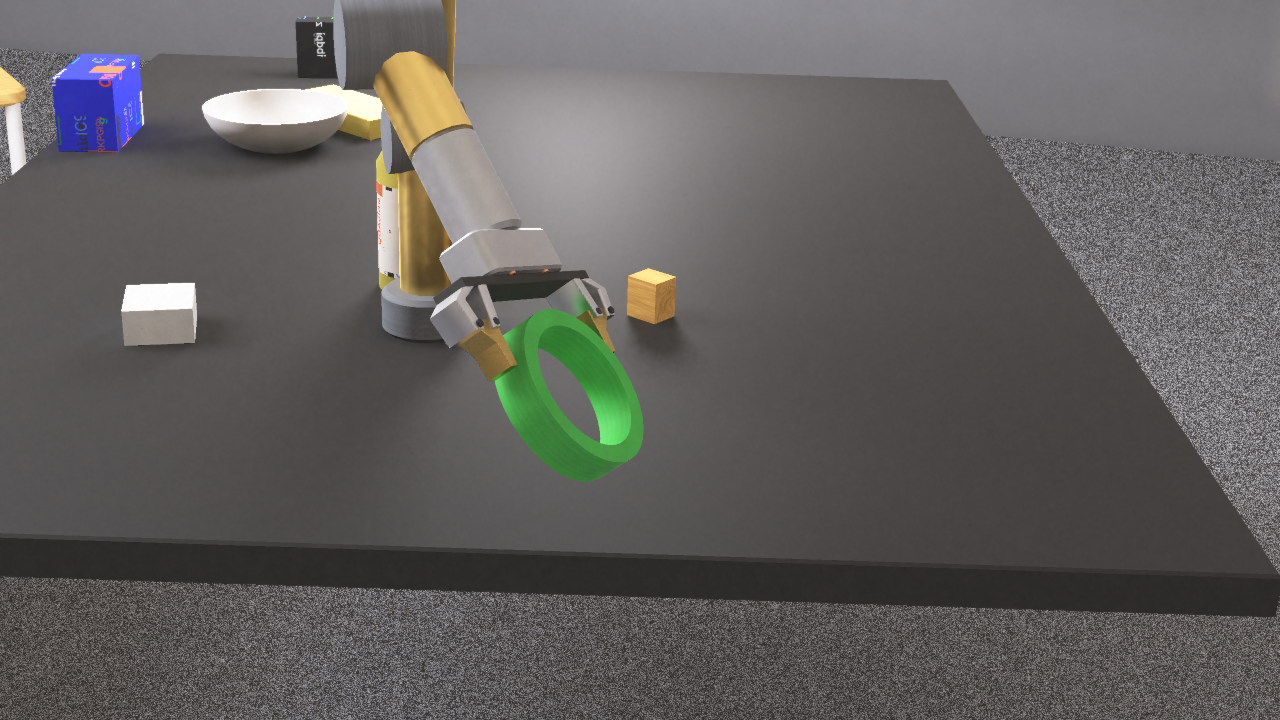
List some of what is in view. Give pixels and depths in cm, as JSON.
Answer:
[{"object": "block", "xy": [159, 314], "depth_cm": 133.0}]

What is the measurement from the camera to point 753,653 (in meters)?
2.378

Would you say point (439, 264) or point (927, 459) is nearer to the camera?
point (927, 459)

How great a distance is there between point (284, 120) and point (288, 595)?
83.1cm

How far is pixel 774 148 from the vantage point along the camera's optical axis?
6.306ft

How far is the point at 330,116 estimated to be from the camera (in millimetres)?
1819

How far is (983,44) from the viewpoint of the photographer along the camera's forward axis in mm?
4897

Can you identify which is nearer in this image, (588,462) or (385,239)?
(588,462)

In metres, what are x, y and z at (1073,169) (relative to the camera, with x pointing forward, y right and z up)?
(4.683, 1.164, 0.512)

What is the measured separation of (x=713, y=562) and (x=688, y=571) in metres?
0.016

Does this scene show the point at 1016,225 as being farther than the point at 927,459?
Yes

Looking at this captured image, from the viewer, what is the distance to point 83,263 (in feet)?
4.933

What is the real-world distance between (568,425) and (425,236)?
0.441 meters

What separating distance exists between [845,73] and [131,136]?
3.390m

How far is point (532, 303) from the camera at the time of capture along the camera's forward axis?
57.04 inches

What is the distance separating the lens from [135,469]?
1140 mm

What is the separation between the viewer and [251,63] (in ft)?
7.272

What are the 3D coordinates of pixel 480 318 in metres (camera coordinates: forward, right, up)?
(0.936, -0.086, 0.022)
